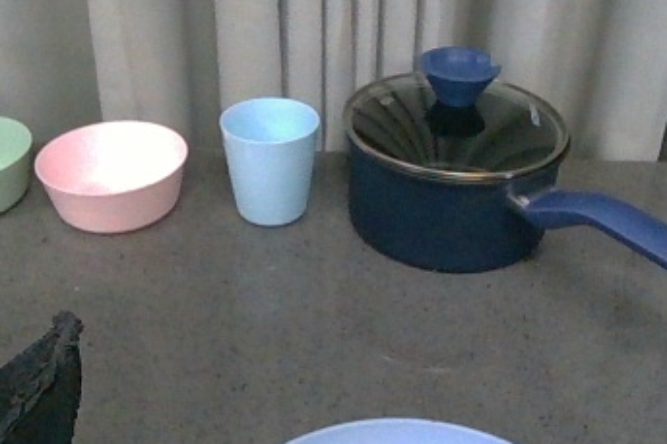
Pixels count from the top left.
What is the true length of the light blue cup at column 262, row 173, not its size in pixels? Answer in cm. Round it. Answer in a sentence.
The longest visible dimension of the light blue cup at column 262, row 173 is 11 centimeters.
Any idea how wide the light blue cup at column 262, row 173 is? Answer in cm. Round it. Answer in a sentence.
To fit around the light blue cup at column 262, row 173, the fingers should spread 6 centimeters.
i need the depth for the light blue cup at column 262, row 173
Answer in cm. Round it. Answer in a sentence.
Looking through the camera, the light blue cup at column 262, row 173 is about 58 centimeters away.
